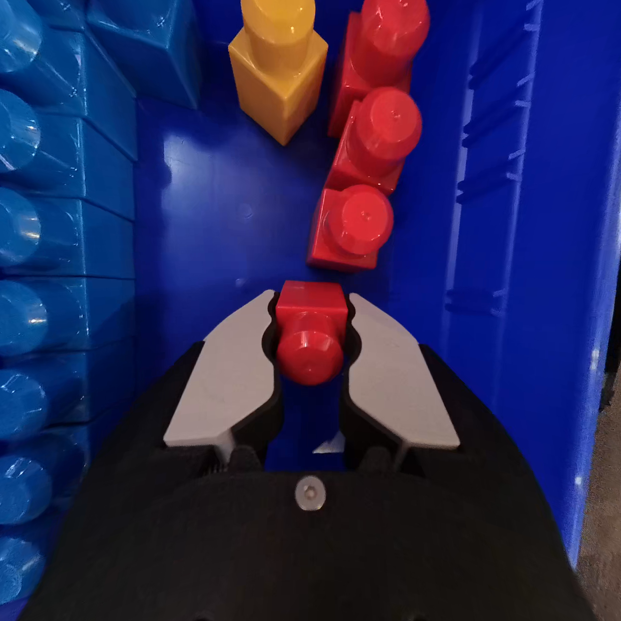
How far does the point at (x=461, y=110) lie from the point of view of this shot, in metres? 0.113m.
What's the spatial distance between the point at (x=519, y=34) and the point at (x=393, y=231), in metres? 0.088m.
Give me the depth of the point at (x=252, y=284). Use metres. 0.155m.
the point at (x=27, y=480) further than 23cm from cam No.
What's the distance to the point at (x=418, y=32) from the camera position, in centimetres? 9.8cm.
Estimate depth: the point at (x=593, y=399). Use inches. 2.7in.
